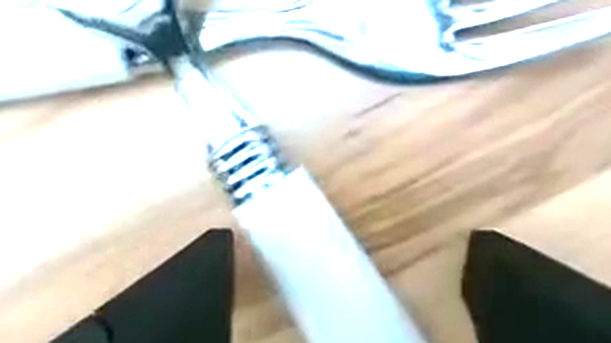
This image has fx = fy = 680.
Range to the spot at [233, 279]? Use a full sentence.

Relative to the camera, the spot at [233, 279] sits at a depth of 0.107 metres.

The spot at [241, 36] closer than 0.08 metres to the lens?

no

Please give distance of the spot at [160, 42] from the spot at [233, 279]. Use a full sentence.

As the crow flies, the spot at [160, 42] to the spot at [233, 279] is 0.039 metres.

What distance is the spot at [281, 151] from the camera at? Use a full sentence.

The distance between the lens and the spot at [281, 151] is 0.108 metres.

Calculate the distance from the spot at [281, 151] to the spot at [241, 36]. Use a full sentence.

In the real scene, the spot at [281, 151] and the spot at [241, 36] are separated by 0.019 metres, point to point.

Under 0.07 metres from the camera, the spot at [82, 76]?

no

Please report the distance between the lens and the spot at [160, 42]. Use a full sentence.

As far as I can tell, the spot at [160, 42] is 0.106 metres from the camera.

